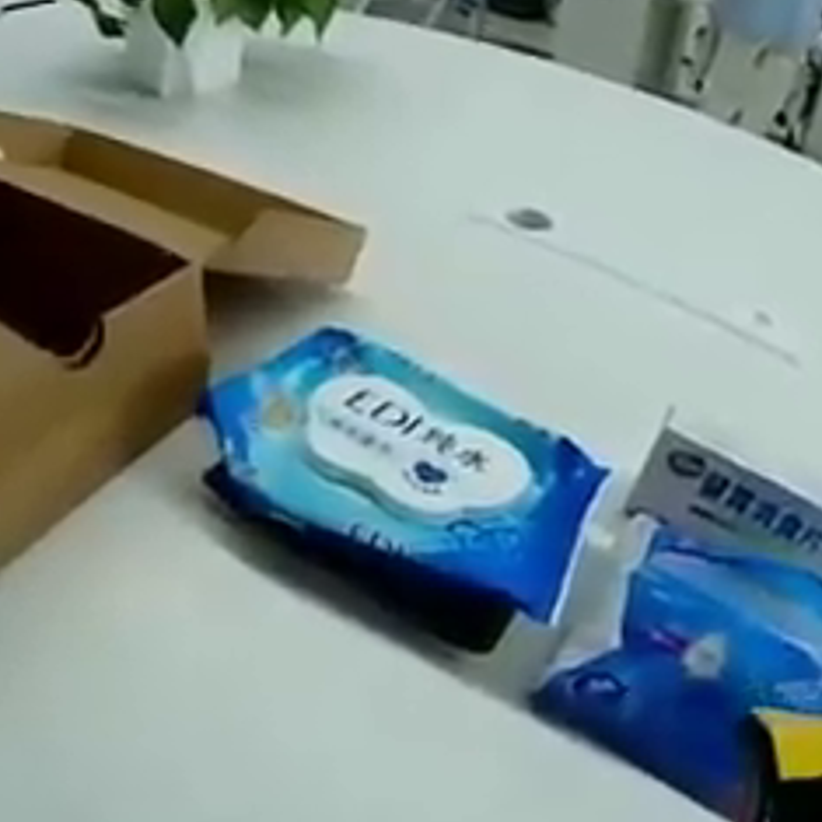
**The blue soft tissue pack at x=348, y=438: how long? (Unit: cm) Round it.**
17

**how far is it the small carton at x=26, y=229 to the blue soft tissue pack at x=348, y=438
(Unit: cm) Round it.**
25

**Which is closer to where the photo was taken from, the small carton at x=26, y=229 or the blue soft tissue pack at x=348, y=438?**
blue soft tissue pack

